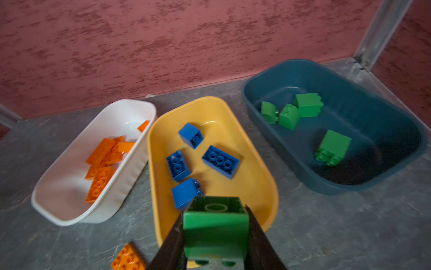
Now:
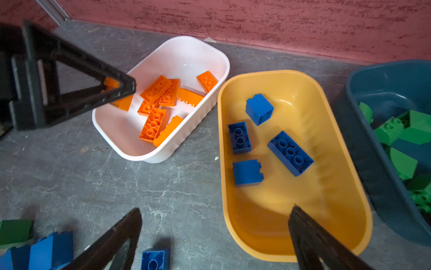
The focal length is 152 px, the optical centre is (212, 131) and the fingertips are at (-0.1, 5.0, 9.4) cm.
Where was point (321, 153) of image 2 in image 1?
[243, 151]
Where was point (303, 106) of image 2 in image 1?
[224, 120]
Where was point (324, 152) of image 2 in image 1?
[244, 149]
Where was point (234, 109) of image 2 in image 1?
[172, 143]
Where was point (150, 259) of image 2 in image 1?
out of view
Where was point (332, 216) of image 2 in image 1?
[265, 201]
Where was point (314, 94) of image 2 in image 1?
[223, 109]
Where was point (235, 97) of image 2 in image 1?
[170, 133]
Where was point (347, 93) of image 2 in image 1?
[244, 99]
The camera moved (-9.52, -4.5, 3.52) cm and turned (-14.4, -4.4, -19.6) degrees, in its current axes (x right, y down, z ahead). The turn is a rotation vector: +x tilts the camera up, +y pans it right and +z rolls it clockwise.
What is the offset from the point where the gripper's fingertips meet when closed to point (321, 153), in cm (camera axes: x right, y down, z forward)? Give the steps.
Same point in image 1: (243, 151)
Lens distortion: small
Without the rotation = (243, 151) rotated by (14.4, 4.4, 19.6) degrees = (253, 125)
Disparity in x = 253 - 321 = -68 px
Pixels from centre = 253 - 212 = 41 px
Depth = (focal length * move right - pixels from centre * move ahead) / disparity = (152 * (-9.52) - 41 * 3.52) / (-68) = (-1447.04 - 144.32) / (-68) = -1591.36 / (-68) = 23.4 cm
Right of the camera = (x - centre x) * depth / focal length = (321 - 212) * 23.4 / 152 = 16.8 cm
Down from the camera = (y - centre y) * depth / focal length = (153 - 131) * 23.4 / 152 = 3.4 cm
Offset = (right, down, depth) - fingertips = (16.8, 3.4, 23.4) - (-0.1, 5.0, 9.4) = (16.9, -1.6, 14.0) cm
Between the fingers? no
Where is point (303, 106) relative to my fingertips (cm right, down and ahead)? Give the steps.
Same point in image 1: (224, 120)
Lens distortion: small
Without the rotation = (224, 120) rotated by (14.4, 4.4, 19.6) degrees = (246, 88)
Disparity in x = 246 - 303 = -57 px
Pixels from centre = 246 - 212 = 34 px
Depth = (focal length * move right - pixels from centre * move ahead) / disparity = (152 * (-9.52) - 34 * 3.52) / (-57) = (-1447.04 - 119.68) / (-57) = -1566.72 / (-57) = 27.5 cm
Right of the camera ≈ 16.4 cm
Down from the camera ≈ -4.2 cm
Offset = (right, down, depth) - fingertips = (16.4, -4.2, 27.5) - (-0.1, 5.0, 9.4) = (16.5, -9.2, 18.1) cm
Between the fingers? no
